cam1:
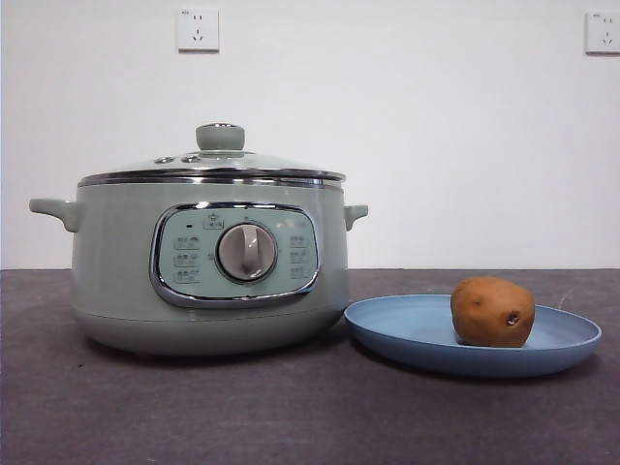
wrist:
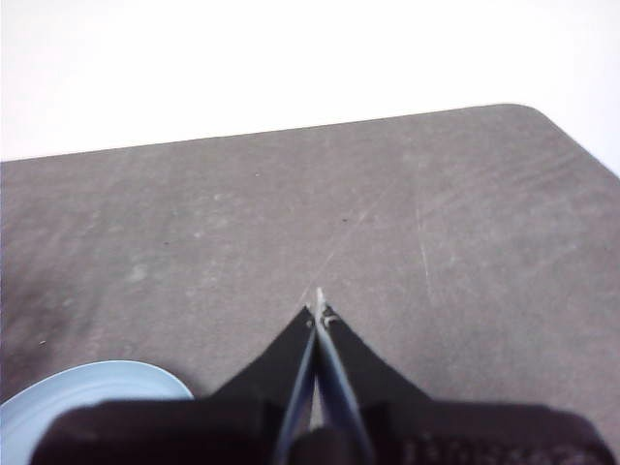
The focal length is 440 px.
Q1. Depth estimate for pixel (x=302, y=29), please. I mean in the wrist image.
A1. 26.5 inches

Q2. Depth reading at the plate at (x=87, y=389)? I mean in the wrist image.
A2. 14.6 inches

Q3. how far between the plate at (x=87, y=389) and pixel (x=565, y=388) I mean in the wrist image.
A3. 15.4 inches

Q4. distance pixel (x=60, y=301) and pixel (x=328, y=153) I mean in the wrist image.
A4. 16.1 inches

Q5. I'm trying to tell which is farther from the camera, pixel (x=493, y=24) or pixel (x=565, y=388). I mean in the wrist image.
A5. Pixel (x=493, y=24)

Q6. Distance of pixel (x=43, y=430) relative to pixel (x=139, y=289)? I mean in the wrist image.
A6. 6.3 inches

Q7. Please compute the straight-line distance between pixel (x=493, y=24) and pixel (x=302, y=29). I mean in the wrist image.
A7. 11.8 inches

